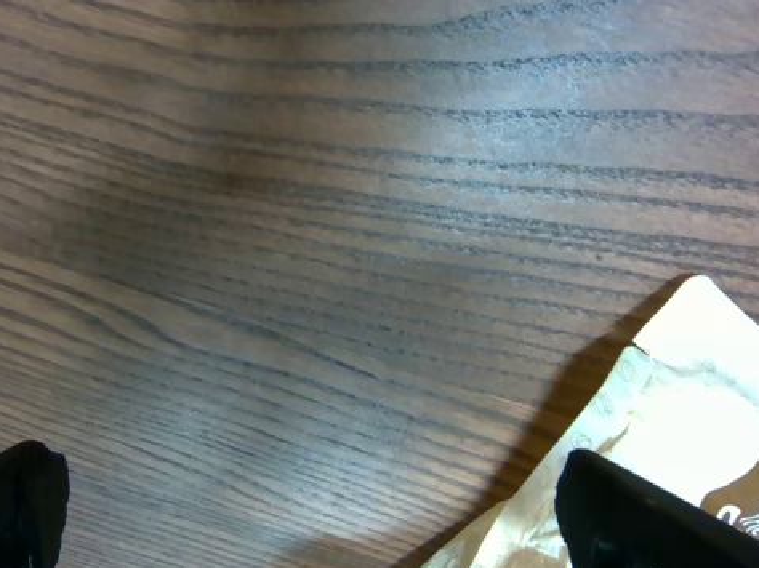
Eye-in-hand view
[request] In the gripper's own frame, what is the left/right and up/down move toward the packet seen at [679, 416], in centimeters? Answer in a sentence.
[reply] To line the gripper up with the packet seen at [679, 416] in its own frame, it should move 11.4 cm to the right and 3.1 cm down.
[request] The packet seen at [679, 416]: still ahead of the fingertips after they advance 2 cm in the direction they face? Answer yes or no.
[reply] yes
